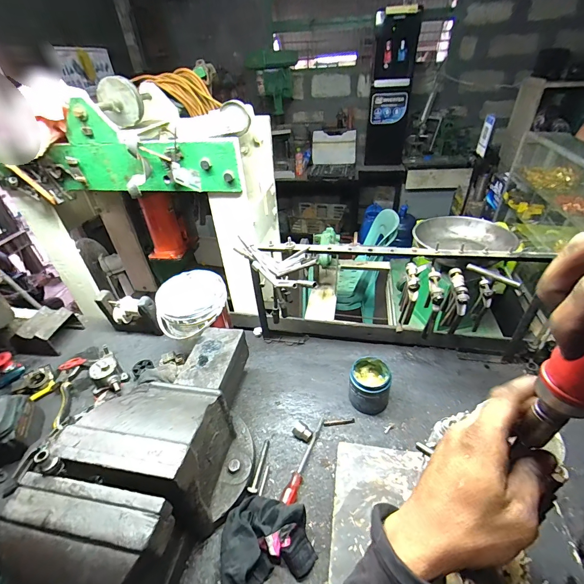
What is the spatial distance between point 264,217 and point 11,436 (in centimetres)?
83.5

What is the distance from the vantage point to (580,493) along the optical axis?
1.915ft

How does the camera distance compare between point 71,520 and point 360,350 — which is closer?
point 71,520

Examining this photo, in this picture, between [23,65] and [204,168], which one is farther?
[23,65]

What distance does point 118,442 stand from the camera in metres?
0.438

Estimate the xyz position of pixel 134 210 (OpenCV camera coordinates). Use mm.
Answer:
(-561, -289, 1115)

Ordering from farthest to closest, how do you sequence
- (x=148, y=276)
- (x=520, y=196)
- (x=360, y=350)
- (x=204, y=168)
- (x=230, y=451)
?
(x=148, y=276) > (x=520, y=196) > (x=360, y=350) > (x=204, y=168) > (x=230, y=451)

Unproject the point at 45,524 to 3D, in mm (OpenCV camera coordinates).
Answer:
(-285, 269, 363)

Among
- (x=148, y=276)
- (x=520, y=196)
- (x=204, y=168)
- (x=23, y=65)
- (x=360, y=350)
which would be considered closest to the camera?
(x=204, y=168)

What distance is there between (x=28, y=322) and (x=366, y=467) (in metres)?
1.045

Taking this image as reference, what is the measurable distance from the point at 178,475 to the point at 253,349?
21.32 inches

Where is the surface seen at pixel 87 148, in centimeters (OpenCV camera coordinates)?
(-53.6, -37.4, 82.1)

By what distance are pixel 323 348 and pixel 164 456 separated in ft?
1.888

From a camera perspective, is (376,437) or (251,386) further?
(251,386)

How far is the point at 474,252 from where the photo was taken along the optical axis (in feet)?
2.134

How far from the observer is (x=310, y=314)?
118.0 centimetres

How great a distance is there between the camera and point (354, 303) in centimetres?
179.4

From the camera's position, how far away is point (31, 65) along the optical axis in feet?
6.458

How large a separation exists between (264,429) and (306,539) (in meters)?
0.231

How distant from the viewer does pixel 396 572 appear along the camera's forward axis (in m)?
0.218

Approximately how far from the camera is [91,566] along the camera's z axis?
1.118 ft

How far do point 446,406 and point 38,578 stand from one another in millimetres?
766

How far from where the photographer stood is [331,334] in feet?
3.171
